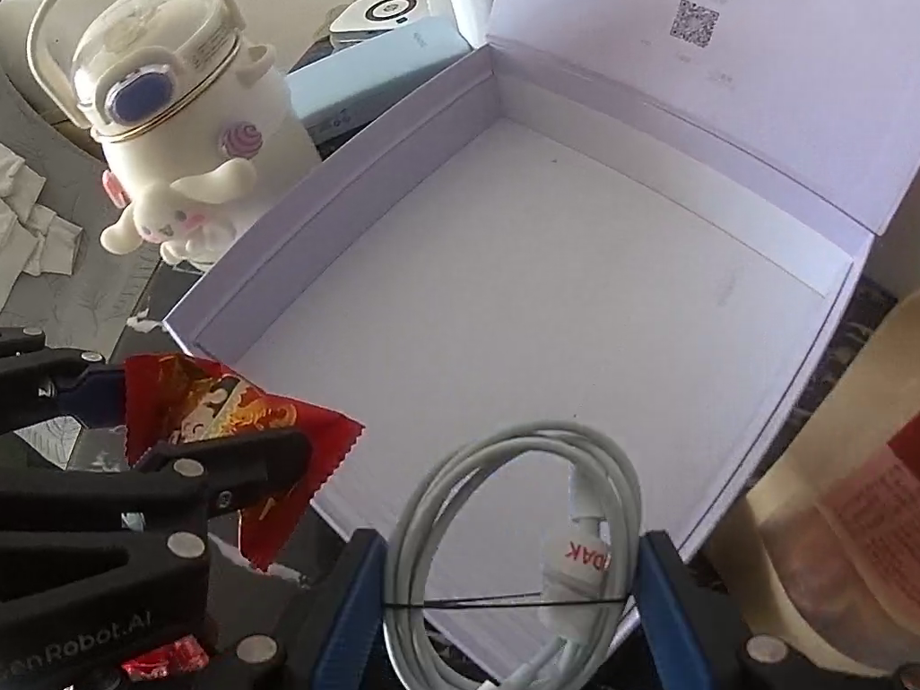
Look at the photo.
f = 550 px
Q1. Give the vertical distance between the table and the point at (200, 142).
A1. 9.8 cm

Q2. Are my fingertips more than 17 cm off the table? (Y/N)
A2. N

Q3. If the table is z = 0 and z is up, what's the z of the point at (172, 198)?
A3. 8.8 cm

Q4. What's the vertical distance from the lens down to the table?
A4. 21.6 cm

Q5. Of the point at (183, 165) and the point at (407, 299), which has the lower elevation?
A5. the point at (407, 299)

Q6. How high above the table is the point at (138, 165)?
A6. 10.2 cm

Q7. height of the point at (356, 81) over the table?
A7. 2.6 cm

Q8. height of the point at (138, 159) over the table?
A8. 10.4 cm

